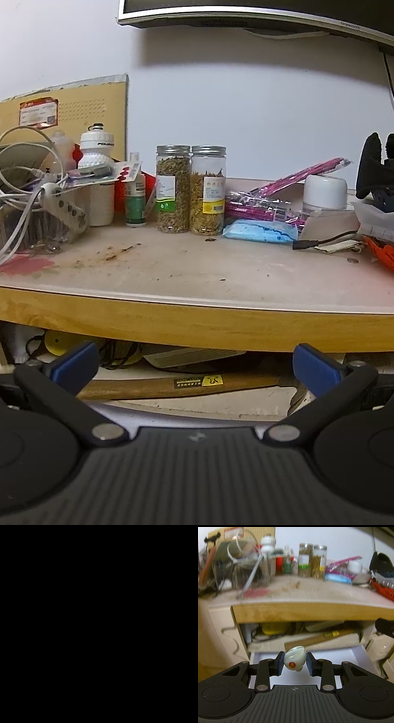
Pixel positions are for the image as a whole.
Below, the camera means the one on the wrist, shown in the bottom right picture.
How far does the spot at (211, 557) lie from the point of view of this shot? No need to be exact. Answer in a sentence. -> Judging by eye, the spot at (211, 557) is 20 cm from the camera.
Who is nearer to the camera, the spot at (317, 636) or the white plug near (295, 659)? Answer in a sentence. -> Between the white plug near (295, 659) and the spot at (317, 636), the nearer to the camera turns out to be the white plug near (295, 659).
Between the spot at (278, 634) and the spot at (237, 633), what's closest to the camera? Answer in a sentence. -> Of the spot at (278, 634) and the spot at (237, 633), the camera is closer to the spot at (237, 633).
